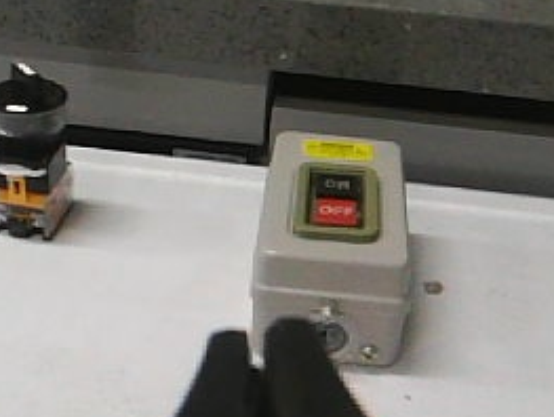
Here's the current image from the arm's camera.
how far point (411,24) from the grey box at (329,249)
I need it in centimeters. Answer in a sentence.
The segment joining point (411,24) and the grey box at (329,249) has a length of 14.7 cm.
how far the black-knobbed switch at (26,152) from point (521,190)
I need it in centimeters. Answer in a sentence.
The segment joining the black-knobbed switch at (26,152) and point (521,190) has a length of 25.1 cm.
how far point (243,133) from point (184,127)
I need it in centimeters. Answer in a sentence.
The segment joining point (243,133) and point (184,127) has a length of 3.1 cm.
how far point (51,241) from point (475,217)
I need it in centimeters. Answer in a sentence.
The segment joining point (51,241) and point (475,217) has a length of 20.2 cm.
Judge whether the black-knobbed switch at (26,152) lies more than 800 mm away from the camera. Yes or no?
no
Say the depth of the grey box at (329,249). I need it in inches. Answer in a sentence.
The estimated depth of the grey box at (329,249) from the camera is 15.1 in.
